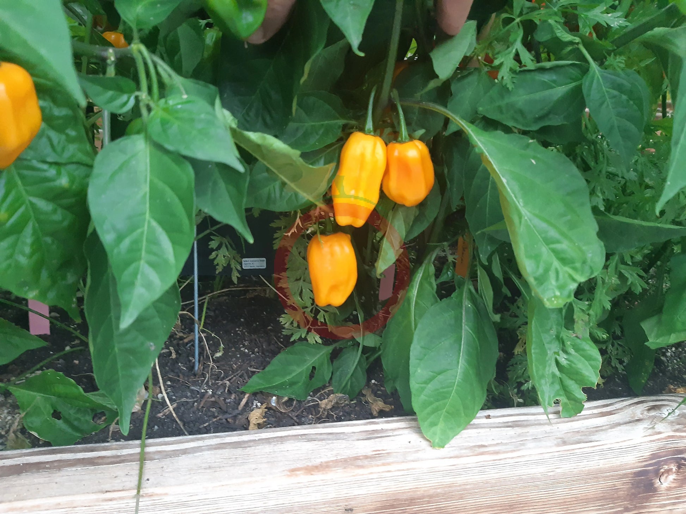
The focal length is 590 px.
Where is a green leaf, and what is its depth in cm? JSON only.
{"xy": [127, 342], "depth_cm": 29.0}
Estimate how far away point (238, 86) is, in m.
0.333
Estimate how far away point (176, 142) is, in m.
0.254
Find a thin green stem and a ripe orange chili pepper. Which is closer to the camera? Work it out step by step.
Thin green stem: at (141, 80), depth ≈ 27.6 cm
Ripe orange chili pepper: at (359, 175), depth ≈ 35.3 cm
Comparison: 27.6 < 35.3
Answer: thin green stem
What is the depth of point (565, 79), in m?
0.355
